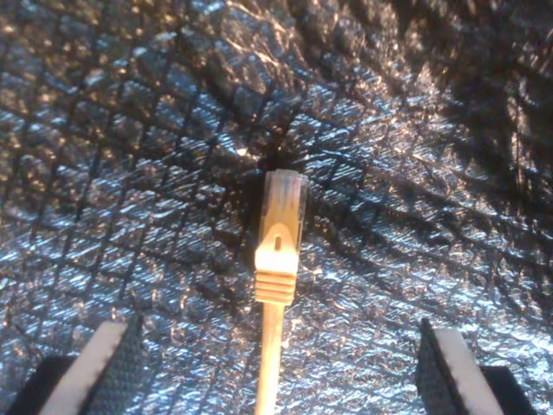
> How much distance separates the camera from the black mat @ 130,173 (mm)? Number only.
139
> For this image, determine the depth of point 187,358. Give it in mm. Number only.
161
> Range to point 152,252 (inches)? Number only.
5.8
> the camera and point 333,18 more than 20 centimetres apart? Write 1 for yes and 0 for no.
0
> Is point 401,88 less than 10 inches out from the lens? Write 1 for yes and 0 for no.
1
